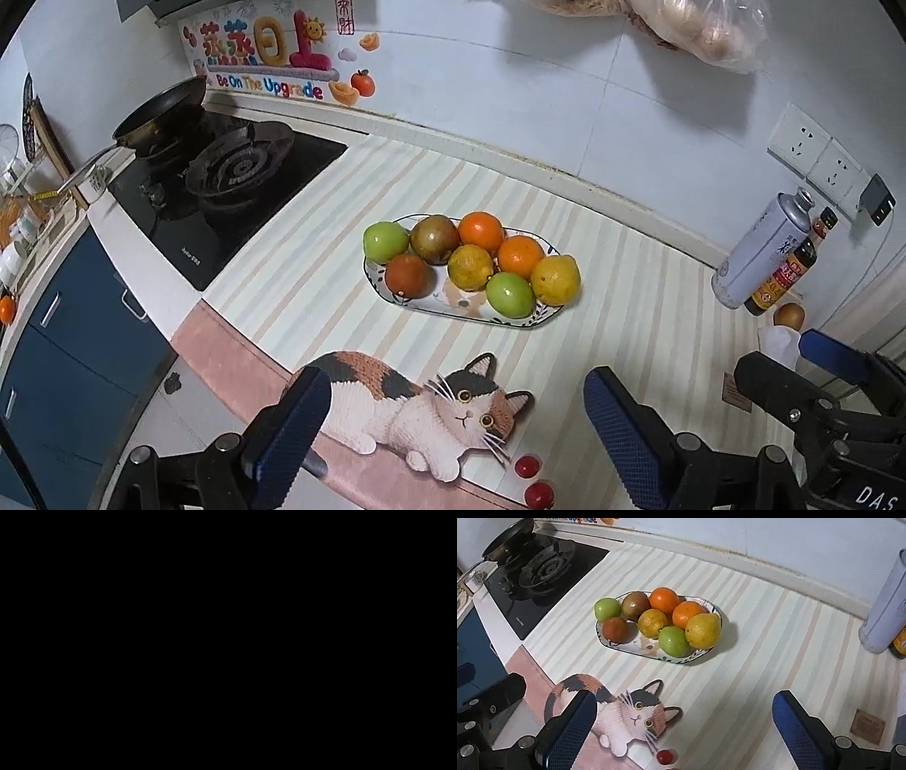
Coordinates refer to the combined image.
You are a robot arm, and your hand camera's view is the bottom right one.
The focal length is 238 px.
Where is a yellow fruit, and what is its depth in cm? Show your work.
Position in the image: (703, 631)
Endpoints: (684, 631), (720, 631)
Apparent span = 720 − 684 = 36 px
Actual span ≈ 6.3 cm
Distance = focal length × actual span / apparent span = 238 × 6.3 / 36 = 41.6 cm
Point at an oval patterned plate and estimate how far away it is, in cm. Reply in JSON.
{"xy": [627, 648], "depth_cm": 47.5}
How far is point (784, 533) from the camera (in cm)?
42.0
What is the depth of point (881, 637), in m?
0.338
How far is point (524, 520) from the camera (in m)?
0.886
